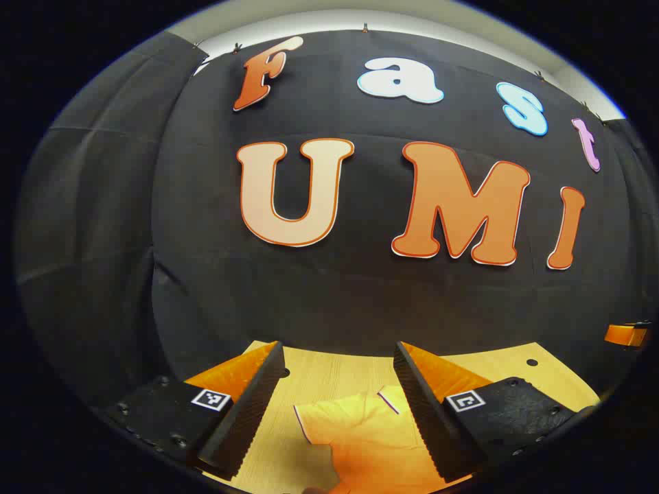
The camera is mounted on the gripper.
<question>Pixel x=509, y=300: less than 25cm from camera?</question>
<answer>no</answer>
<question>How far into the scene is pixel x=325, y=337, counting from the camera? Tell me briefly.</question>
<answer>63.5cm.</answer>
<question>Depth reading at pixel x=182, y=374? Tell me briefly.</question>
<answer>Depth: 53.7cm.</answer>
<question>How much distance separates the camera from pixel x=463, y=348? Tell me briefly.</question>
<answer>About 56.9cm from the camera.</answer>
